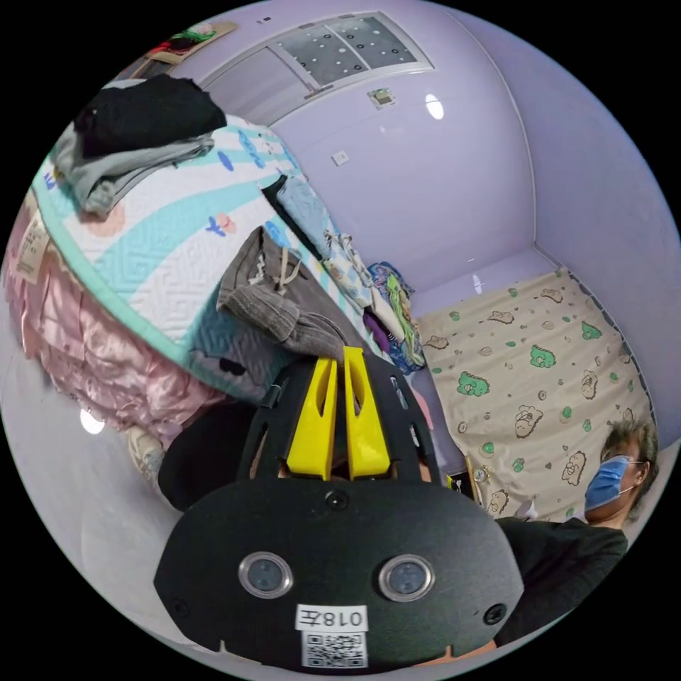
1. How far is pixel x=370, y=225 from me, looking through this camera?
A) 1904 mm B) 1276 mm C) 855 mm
A
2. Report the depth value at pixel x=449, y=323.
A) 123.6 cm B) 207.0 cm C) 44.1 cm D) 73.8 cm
B
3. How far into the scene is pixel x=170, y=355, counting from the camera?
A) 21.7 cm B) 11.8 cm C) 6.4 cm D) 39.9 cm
A
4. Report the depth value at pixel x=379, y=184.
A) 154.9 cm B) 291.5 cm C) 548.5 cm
A
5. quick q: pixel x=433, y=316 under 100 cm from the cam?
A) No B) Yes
A
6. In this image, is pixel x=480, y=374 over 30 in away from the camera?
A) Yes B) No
A
